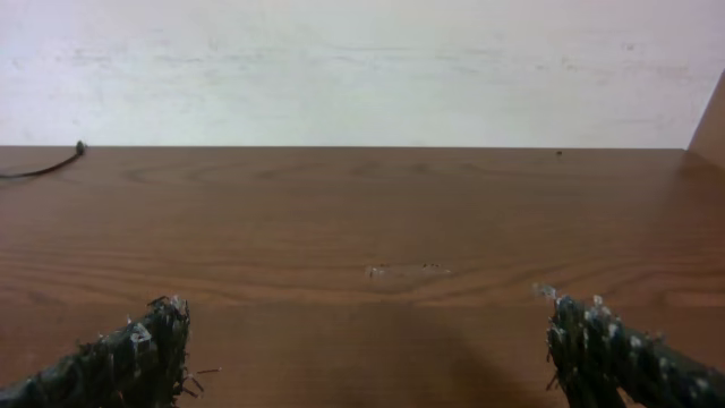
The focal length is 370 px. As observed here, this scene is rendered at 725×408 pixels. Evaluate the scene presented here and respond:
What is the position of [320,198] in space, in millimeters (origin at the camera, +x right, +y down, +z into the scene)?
(-50, -5, 472)

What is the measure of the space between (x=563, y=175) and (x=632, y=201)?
0.09 meters

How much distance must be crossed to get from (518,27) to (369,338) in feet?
1.50

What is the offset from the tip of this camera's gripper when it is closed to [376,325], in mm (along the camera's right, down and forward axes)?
(15, 67, 209)

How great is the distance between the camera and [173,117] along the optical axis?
0.58 metres

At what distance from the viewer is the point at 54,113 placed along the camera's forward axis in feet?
1.92

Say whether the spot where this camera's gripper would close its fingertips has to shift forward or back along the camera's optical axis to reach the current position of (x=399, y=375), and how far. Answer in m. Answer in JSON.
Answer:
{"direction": "forward", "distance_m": 0.170}

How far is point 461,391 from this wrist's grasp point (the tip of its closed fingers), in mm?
201

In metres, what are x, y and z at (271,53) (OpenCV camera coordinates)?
(-0.125, -0.211, 0.521)

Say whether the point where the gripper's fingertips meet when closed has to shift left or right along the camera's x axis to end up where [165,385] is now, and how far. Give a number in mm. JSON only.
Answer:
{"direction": "left", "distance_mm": 46}

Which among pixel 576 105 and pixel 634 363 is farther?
pixel 576 105

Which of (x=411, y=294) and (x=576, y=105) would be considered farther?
(x=576, y=105)

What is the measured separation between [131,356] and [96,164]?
1.964 feet

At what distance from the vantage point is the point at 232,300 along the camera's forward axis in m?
0.33

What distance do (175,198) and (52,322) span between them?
0.650 ft

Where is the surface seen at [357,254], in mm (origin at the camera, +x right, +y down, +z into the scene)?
(-2, 54, 381)

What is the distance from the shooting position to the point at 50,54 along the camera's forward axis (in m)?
0.54

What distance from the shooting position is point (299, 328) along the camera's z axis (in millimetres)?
301

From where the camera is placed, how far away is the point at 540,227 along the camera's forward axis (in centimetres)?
42.5

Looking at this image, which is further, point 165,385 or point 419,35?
point 419,35

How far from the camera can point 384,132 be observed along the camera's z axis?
579 millimetres

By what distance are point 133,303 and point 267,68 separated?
359 mm

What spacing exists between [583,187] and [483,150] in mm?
160

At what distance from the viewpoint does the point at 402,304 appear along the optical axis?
0.32 meters

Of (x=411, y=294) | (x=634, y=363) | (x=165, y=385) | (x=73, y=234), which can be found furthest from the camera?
(x=73, y=234)

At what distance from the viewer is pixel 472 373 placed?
10.53 inches

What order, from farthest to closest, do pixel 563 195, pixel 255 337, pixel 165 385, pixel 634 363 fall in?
pixel 563 195
pixel 255 337
pixel 165 385
pixel 634 363
